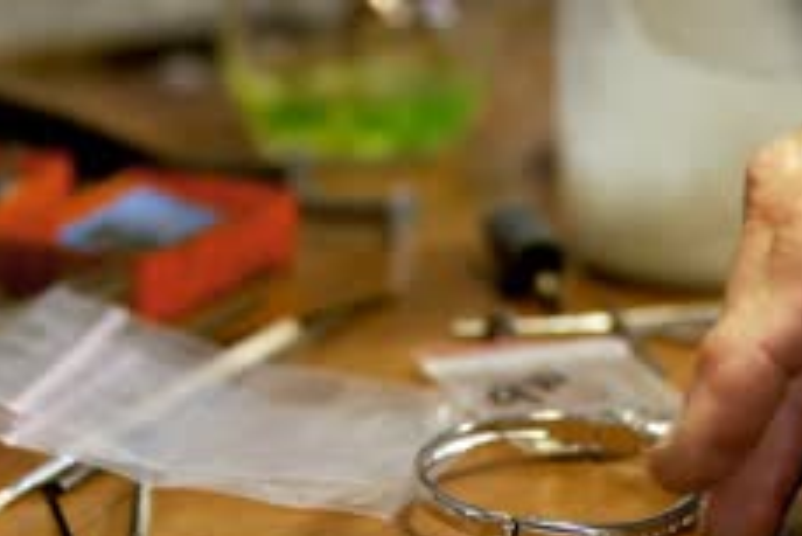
Operator: Tell me the distance from the camera to the engraved bracelet at 548,446.
Robot: 79.1 cm
